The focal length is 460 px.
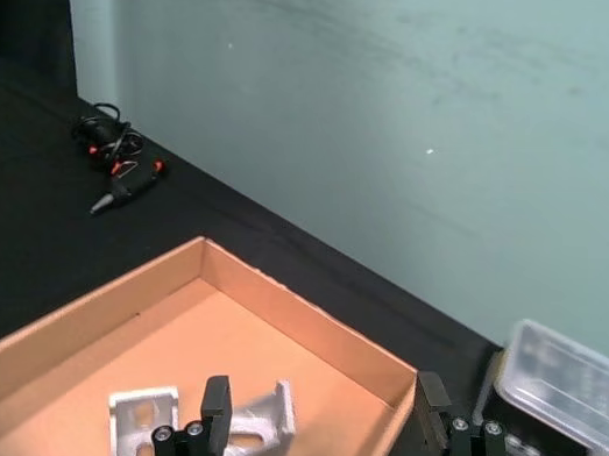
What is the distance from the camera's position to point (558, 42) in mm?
534

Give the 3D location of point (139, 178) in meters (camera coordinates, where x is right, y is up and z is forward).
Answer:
(-0.169, 0.051, 0.462)

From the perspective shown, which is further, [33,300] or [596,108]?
[596,108]

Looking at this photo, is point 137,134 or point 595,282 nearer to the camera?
point 137,134

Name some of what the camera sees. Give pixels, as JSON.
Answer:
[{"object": "brackets", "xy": [144, 439]}]

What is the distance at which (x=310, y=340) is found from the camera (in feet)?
1.129

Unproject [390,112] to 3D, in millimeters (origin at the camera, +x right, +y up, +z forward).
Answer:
(126, 171, 679)

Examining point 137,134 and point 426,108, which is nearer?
point 137,134

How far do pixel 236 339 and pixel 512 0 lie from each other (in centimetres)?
50.4

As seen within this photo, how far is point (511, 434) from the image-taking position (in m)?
0.309

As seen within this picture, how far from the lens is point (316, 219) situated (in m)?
0.831

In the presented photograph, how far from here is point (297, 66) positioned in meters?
0.744

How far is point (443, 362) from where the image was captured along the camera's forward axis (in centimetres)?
37.6

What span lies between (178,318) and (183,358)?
3.9 centimetres

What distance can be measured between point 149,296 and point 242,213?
0.555 ft

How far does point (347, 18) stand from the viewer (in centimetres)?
66.8

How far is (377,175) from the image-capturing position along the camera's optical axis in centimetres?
72.8

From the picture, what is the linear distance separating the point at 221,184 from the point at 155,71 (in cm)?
55.2
